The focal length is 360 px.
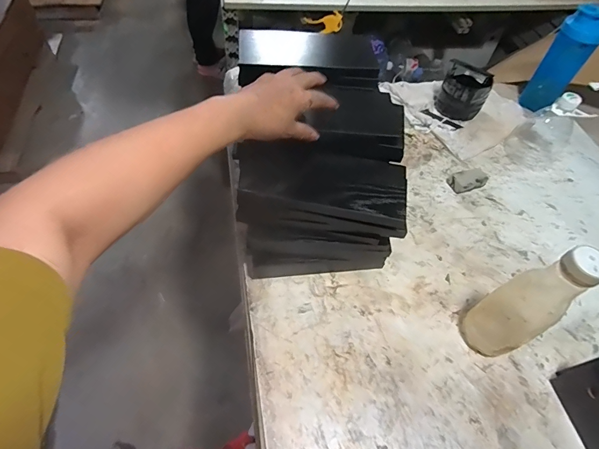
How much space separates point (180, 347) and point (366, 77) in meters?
1.332

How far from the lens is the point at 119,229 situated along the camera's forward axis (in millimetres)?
298

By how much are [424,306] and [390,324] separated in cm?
6.7

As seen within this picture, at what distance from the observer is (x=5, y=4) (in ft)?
6.606

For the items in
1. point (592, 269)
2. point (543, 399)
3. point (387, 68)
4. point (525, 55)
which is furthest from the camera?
point (387, 68)

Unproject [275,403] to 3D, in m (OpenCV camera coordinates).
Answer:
(-0.032, 0.235, 0.476)

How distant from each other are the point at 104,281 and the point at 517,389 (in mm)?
1519

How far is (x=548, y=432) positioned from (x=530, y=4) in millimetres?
1548

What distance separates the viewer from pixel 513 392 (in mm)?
507

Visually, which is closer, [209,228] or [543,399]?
[543,399]

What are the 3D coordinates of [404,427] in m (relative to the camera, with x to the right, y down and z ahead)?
(0.137, 0.267, 0.476)

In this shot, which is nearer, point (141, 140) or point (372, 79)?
point (141, 140)

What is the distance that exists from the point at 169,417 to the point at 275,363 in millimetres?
1108

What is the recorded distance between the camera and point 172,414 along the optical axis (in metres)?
1.366

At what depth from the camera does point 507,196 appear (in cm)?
73.3

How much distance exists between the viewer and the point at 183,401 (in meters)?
1.391

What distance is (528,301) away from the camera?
42.6 cm

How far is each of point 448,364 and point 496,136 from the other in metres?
0.534

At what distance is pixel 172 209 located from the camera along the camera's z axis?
1.682 metres

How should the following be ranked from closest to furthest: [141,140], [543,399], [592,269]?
[141,140], [592,269], [543,399]

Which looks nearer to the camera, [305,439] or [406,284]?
[305,439]

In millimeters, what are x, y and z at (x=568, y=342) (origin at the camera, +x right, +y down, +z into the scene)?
(418, 184, 565)

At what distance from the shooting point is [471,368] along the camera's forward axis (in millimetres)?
524
